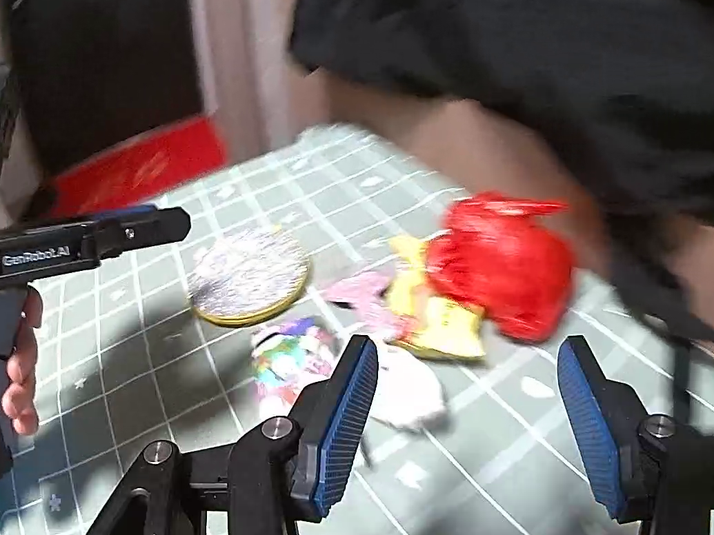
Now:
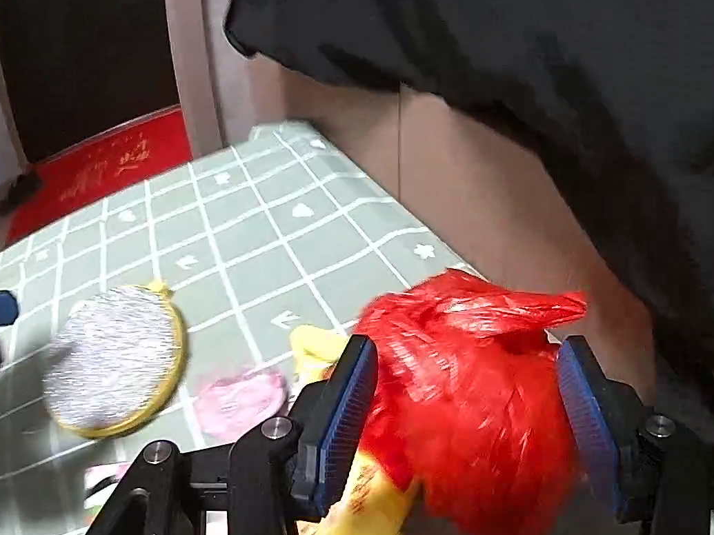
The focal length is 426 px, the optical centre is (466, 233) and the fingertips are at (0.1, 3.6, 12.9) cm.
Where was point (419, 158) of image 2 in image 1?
[458, 140]
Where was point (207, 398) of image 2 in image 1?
[332, 289]
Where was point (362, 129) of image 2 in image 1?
[410, 124]
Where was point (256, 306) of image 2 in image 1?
[356, 236]
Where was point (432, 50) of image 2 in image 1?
[467, 72]
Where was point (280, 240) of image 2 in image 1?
[362, 199]
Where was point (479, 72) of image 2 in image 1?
[500, 86]
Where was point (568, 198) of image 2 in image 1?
[555, 151]
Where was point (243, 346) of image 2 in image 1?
[349, 260]
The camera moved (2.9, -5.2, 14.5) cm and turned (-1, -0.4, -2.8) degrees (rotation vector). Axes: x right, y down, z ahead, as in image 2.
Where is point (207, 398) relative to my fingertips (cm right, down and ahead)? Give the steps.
In image 1: (332, 289)
Lens distortion: too large to triangulate
Estimated depth: about 17.9 cm
Right of the camera: about -13.4 cm
Down from the camera: about 8.5 cm
From the fingertips = (right, down, depth) - fingertips = (-13.4, 8.5, 17.9) - (0.1, 3.6, 12.9) = (-13.5, 4.9, 5.0) cm
Between the fingers? no
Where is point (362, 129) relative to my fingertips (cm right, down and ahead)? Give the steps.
In image 1: (410, 124)
Lens distortion: small
With the camera's turn undone = (410, 124) rotated by (1, 0.4, 2.8) degrees = (418, 114)
Parallax in x = 418 - 362 = 56 px
Pixels from centre = 418 - 466 = -48 px
Depth = (focal length * move right - pixels from centre * move ahead) / parallax = (426 * 2.9 - (-48) * 14.5) / 56 = (1235.4 - (-696)) / 56 = 1931.4 / 56 = 34.5 cm
Right of the camera: about -8.8 cm
Down from the camera: about -8.8 cm
From the fingertips = (right, down, depth) - fingertips = (-8.8, -8.8, 34.5) - (0.1, 3.6, 12.9) = (-8.9, -12.4, 21.6) cm
Between the fingers? no
